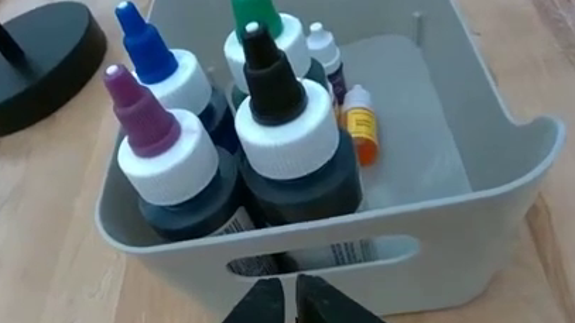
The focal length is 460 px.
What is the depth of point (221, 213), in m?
0.14
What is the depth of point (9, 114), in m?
0.35
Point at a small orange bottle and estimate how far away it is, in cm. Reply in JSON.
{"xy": [359, 116], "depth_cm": 22.5}
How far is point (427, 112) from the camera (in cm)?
23.7
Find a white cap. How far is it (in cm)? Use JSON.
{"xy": [171, 175], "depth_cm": 13.0}
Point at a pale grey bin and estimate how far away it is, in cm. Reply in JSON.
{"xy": [444, 109], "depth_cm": 23.2}
